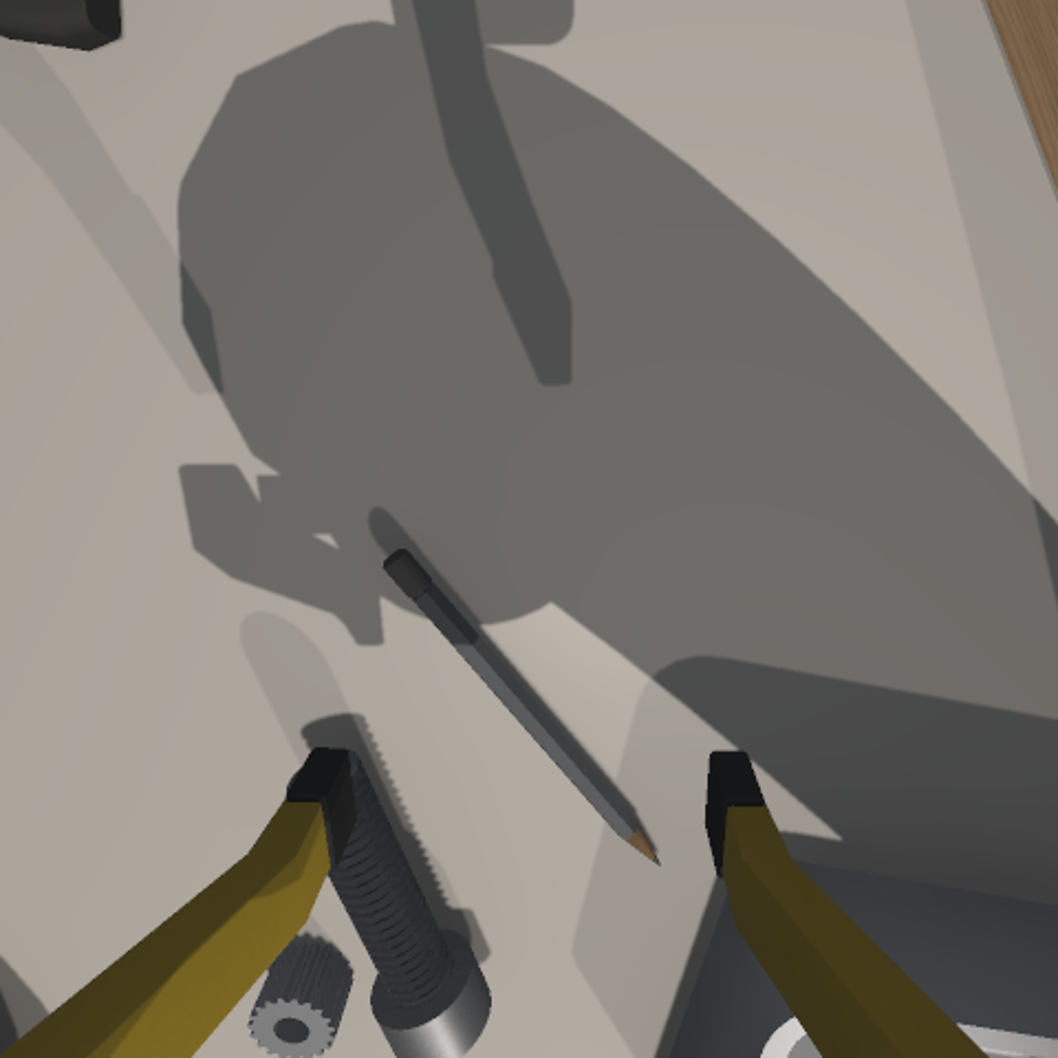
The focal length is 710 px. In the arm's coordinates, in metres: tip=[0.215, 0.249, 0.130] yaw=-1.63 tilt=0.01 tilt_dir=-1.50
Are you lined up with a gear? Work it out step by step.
Gear: pixel (303, 995)
Where the gripper would land: (539, 660)
Gap right in the picture ≈ -0.070 m
Gap up in the picture ≈ -0.102 m
Picture right, in the arm's axes = (cos(yaw), sin(yaw)) = (cos(-1.63), sin(-1.63)) = (-0.059, -0.998)
Picture up, in the arm's axes = (-sin(yaw), cos(yaw)) = (0.998, -0.059)
Move = gap right * picture right + gap up * picture up = -0.070 * (-0.059, -0.998) + (-0.102) * (0.998, -0.059) = (-0.098, 0.076) m
Goal = tip + move = (0.215, 0.249) + (-0.098, 0.076) = (0.117, 0.325) m
Distance to move = sqrt((-0.098)^2 + 0.076^2) = 0.124 m
Lined up (within 0.02 m)? 0.124 >= 0.02, so no
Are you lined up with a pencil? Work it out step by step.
Pencil: pixel (514, 697)
Where the gripper would land: (539, 660)
Gap right in the picture ≈ -0.007 m
Gap up in the picture ≈ -0.007 m
Picture right, in the arm's axes = (cos(yaw), sin(yaw)) = (cos(-1.63), sin(-1.63)) = (-0.059, -0.998)
Picture up, in the arm's axes = (-sin(yaw), cos(yaw)) = (0.998, -0.059)
Move = gap right * picture right + gap up * picture up = -0.007 * (-0.059, -0.998) + (-0.007) * (0.998, -0.059) = (-0.007, 0.007) m
Goal = tip + move = (0.215, 0.249) + (-0.007, 0.007) = (0.208, 0.256) m
Distance to move = sqrt((-0.007)^2 + 0.007^2) = 0.010 m
Lined up (within 0.02 m)? 0.010 < 0.02, so yes
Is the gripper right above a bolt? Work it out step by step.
Bolt: pixel (406, 942)
Where the gripper would land: (539, 660)
Gap right in the picture ≈ -0.036 m
Gap up in the picture ≈ -0.074 m
Picture right, in the arm's axes = (cos(yaw), sin(yaw)) = (cos(-1.63), sin(-1.63)) = (-0.059, -0.998)
Picture up, in the arm's axes = (-sin(yaw), cos(yaw)) = (0.998, -0.059)
Move = gap right * picture right + gap up * picture up = -0.036 * (-0.059, -0.998) + (-0.074) * (0.998, -0.059) = (-0.072, 0.040) m
Goal = tip + move = (0.215, 0.249) + (-0.072, 0.040) = (0.143, 0.289) m
Distance to move = sqrt((-0.072)^2 + 0.040^2) = 0.082 m
Lined up (within 0.02 m)? 0.082 >= 0.02, so no
